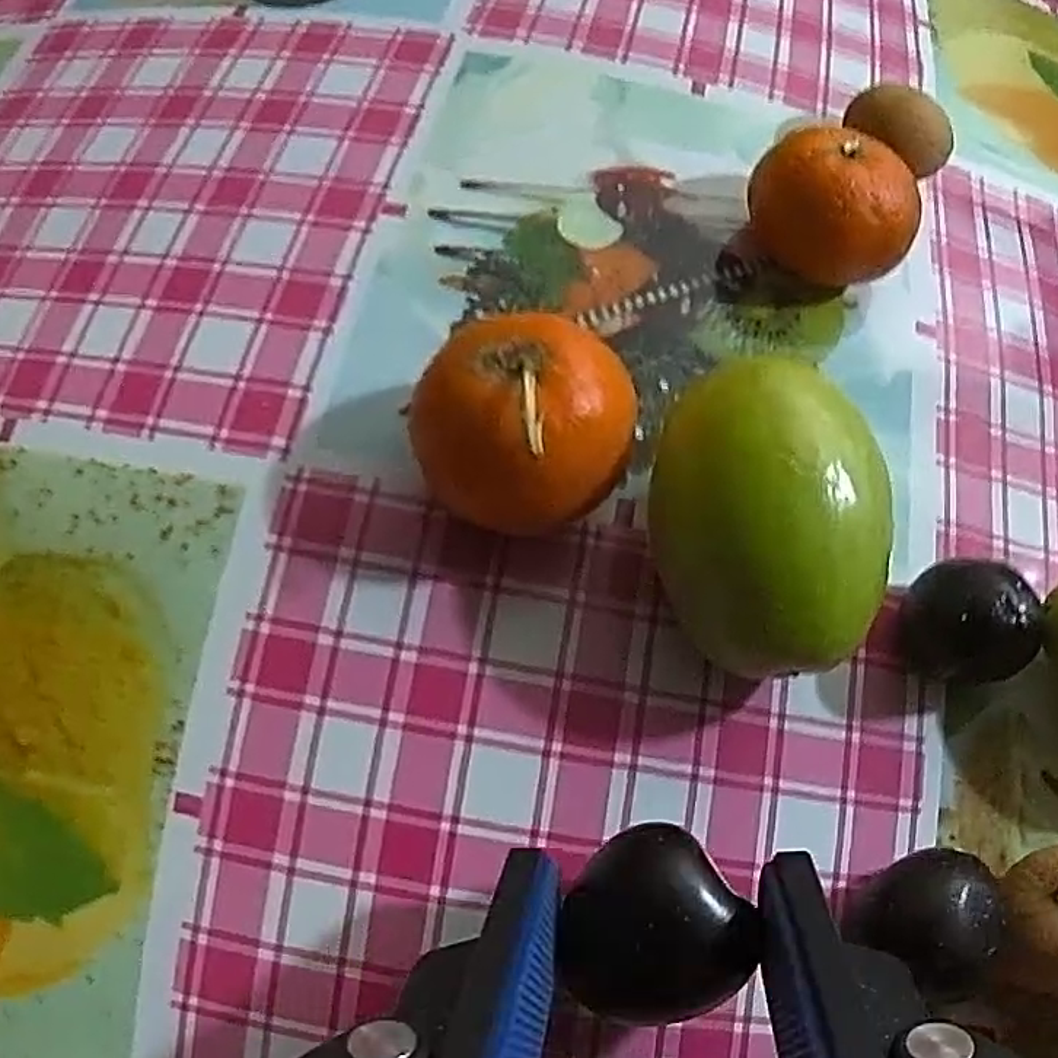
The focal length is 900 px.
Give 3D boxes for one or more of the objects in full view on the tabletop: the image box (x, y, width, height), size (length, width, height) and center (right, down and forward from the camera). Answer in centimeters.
- green oval fruit: [647, 356, 246, 322]; [4.5, 3.4, 3.5]; [3.5, 0.1, 13.9] cm
- brown round fruit: [748, 125, 174, 165]; [3.3, 2.7, 2.8]; [6.0, -6.6, 17.1] cm

